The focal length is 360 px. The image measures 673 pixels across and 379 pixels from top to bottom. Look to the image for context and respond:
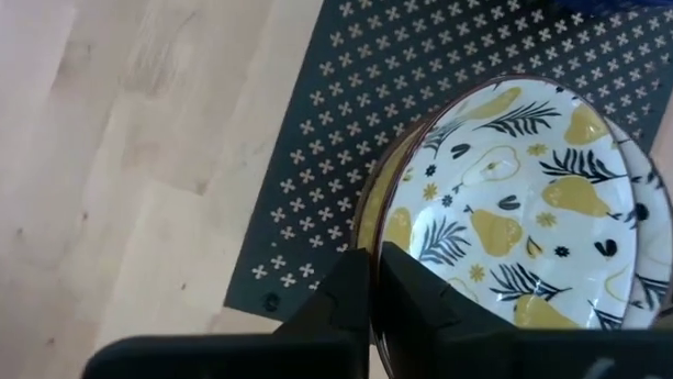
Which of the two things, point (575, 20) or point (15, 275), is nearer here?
point (575, 20)

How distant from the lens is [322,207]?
0.19 metres

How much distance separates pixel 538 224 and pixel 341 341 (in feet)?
0.48

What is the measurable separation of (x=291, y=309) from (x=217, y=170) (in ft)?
0.54

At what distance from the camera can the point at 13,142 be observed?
0.922ft

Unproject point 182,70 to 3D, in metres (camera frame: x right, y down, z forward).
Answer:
(-0.130, -0.100, 0.297)

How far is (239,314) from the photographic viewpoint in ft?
1.06

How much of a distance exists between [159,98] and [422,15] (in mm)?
221

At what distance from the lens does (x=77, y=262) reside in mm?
297

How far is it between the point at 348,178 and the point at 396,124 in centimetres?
4.0

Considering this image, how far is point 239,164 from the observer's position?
31.2 cm

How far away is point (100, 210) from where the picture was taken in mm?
296

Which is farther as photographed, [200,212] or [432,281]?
[200,212]

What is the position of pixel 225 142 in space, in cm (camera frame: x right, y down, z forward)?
(-9.7, -4.1, 30.9)

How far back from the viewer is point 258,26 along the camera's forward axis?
1.000 ft

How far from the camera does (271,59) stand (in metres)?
0.31

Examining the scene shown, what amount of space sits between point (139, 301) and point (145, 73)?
19.6 centimetres

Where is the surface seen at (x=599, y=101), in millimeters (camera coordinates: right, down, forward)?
(161, -54, 216)

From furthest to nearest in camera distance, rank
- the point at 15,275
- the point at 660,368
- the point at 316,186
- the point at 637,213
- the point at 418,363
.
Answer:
1. the point at 15,275
2. the point at 316,186
3. the point at 637,213
4. the point at 418,363
5. the point at 660,368

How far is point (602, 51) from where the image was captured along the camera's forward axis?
214 millimetres

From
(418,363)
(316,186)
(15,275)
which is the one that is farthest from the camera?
(15,275)

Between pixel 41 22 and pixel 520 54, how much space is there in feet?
1.15

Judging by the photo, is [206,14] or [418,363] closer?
[418,363]
